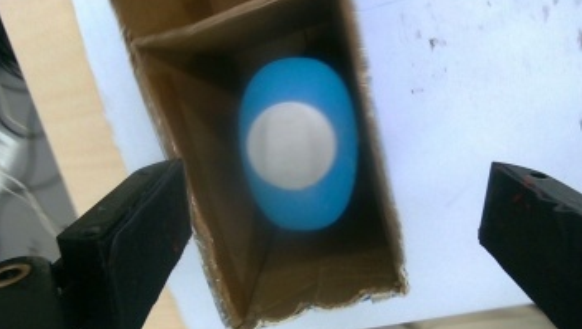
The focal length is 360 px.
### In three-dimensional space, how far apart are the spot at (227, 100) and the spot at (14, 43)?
10 in

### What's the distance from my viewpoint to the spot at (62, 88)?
14 in

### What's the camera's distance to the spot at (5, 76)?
44 in

